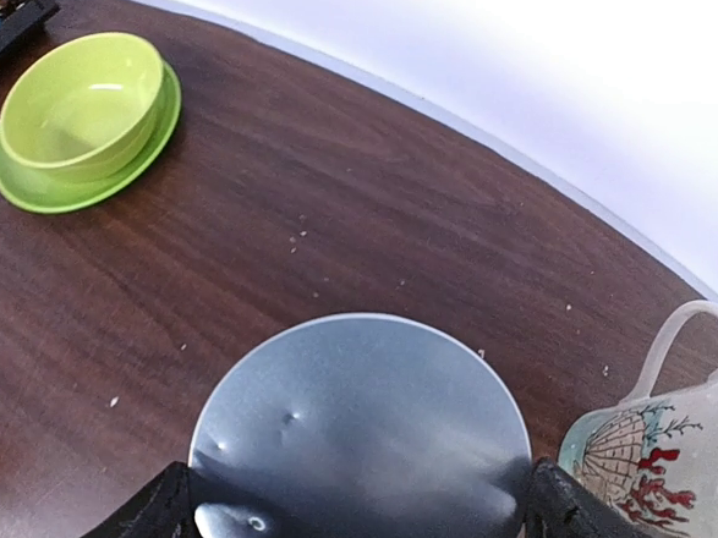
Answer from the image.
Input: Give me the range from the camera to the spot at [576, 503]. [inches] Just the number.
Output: 2.6
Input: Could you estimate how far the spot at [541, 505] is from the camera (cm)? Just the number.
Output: 8.0
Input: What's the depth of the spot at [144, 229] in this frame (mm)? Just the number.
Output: 237
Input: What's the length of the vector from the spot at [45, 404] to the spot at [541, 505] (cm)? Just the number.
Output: 25.1
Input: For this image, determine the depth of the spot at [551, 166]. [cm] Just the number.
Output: 33.8
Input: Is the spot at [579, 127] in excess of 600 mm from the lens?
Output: nope
